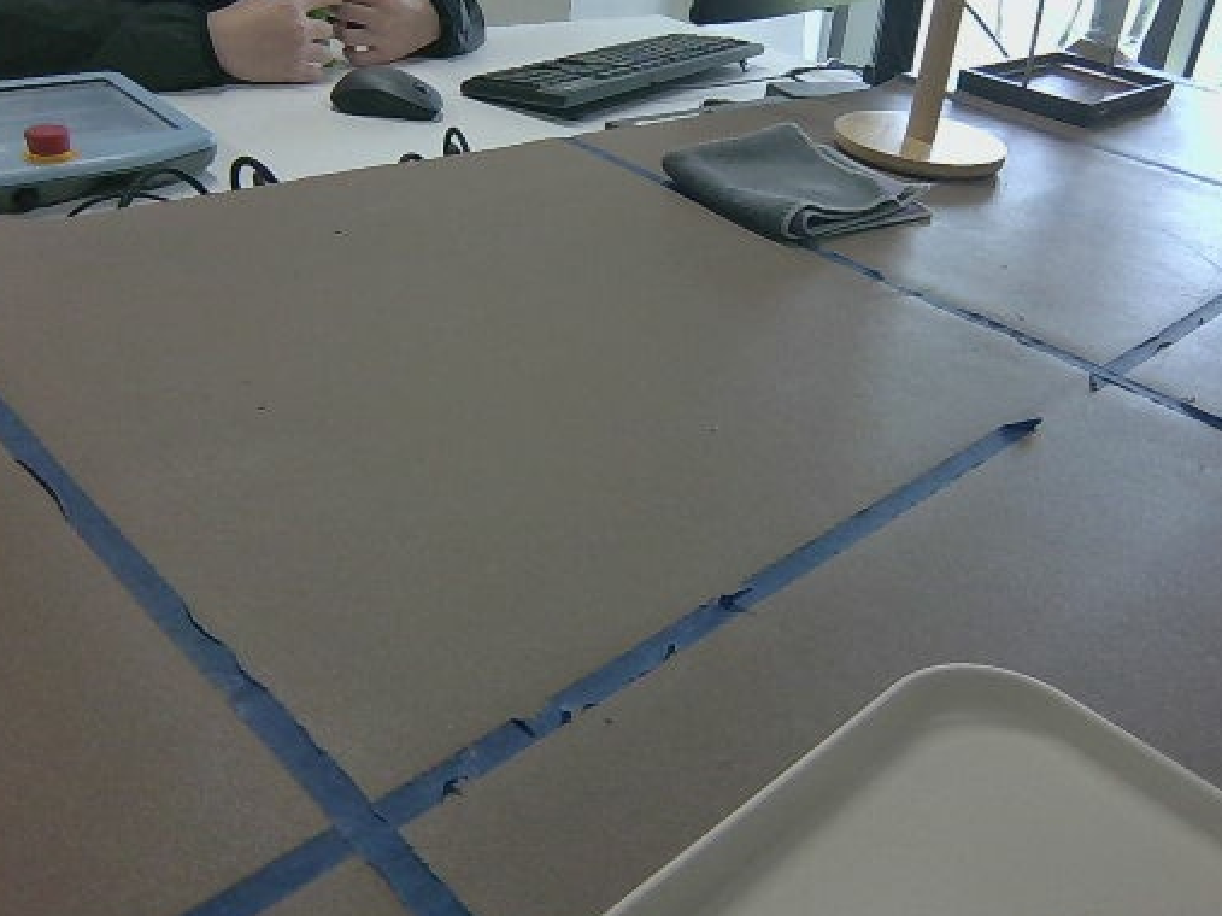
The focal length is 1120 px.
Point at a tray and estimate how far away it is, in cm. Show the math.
Pixel: (1076, 90)
Edge pixels: (973, 67), (1159, 108)
Size in the image = √((1159 - 973)² + (108 - 67)²) = 190 px
Physical size ≈ 18.5 cm
Distance from the camera = focal length × physical size / size in the image = 1120 × 18.5 / 190 = 109.1 cm
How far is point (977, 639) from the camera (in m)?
0.34
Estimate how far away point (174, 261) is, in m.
0.52
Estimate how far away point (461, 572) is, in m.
0.35
